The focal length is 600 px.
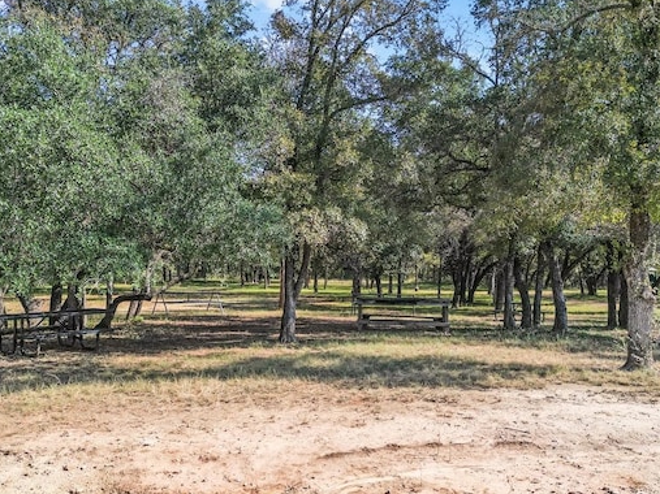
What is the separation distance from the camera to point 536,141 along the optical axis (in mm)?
12239

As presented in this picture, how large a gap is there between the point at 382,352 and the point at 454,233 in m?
15.9

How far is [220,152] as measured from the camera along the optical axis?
1101 cm

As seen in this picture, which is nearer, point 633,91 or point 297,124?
point 633,91

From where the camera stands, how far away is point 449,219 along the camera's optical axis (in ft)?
83.7

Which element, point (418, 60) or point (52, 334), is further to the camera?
point (418, 60)

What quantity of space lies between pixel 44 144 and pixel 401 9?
9.97 metres

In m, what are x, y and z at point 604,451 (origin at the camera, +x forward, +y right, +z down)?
(5.68, 2.60, 1.94)

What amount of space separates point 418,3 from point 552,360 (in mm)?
9174

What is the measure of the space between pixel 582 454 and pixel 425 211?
1371 centimetres

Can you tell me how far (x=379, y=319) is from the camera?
20.3 metres

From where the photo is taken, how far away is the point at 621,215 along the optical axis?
34.7 feet

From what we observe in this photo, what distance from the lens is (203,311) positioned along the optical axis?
27505 millimetres

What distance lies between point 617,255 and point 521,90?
557cm

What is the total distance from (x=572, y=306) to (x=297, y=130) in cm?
2502

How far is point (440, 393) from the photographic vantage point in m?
8.51

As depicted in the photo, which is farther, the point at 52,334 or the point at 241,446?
the point at 52,334

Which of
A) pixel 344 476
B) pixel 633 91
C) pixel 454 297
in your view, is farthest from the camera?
pixel 454 297

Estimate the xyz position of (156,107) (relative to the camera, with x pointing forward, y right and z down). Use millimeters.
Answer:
(11810, -3442, -2775)

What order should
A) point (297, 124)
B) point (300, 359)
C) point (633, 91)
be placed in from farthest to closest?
point (297, 124)
point (300, 359)
point (633, 91)

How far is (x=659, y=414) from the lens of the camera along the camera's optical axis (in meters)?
7.20

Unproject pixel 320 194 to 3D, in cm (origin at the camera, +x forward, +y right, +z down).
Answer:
(1516, -24, -133)

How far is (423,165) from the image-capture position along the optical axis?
1657 cm
